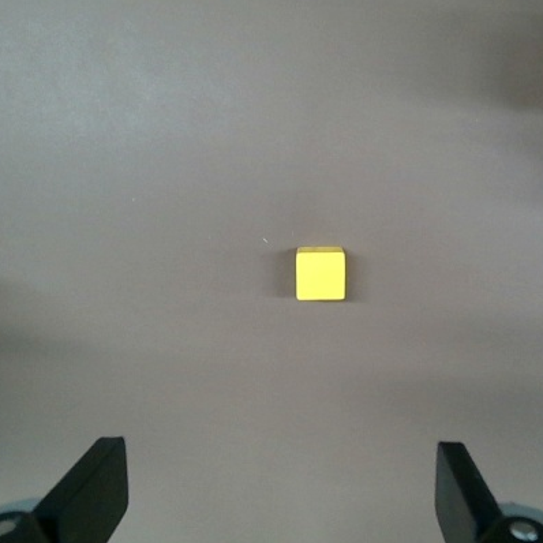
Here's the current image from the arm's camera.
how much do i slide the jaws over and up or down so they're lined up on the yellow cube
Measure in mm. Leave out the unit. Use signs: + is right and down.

[13, -15]

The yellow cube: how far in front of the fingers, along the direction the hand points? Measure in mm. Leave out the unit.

379

